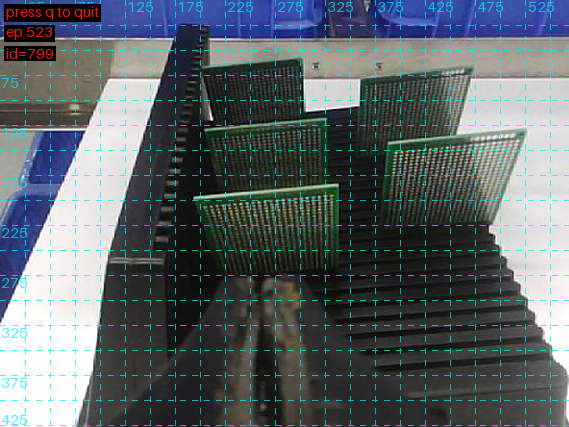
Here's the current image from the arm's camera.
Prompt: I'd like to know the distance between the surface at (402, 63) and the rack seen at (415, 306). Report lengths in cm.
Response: around 33.1 centimetres

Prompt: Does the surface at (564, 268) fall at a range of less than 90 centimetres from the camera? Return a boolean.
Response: true

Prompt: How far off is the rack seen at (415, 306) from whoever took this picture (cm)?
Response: around 30.5 centimetres

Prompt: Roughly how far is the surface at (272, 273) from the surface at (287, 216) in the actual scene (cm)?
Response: around 5.3 centimetres

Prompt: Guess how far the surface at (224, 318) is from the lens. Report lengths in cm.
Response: around 10.8 centimetres

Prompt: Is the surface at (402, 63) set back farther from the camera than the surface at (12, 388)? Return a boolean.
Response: true

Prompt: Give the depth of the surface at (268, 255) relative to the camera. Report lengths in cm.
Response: around 31.1 centimetres

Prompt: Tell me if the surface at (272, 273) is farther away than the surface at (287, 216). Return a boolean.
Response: true

